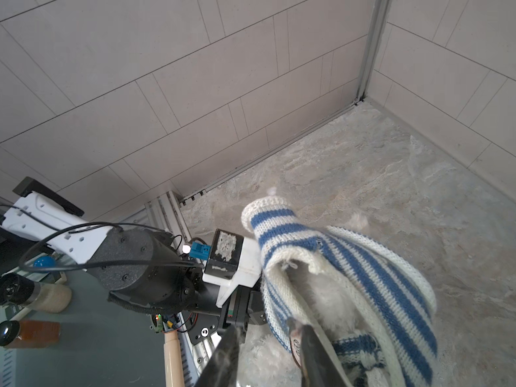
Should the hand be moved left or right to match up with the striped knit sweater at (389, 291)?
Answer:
right
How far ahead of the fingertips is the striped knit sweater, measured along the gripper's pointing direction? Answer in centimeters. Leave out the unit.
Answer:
4.5
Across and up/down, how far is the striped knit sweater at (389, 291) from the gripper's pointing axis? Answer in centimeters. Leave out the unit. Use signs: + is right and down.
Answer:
[8.3, 2.0]
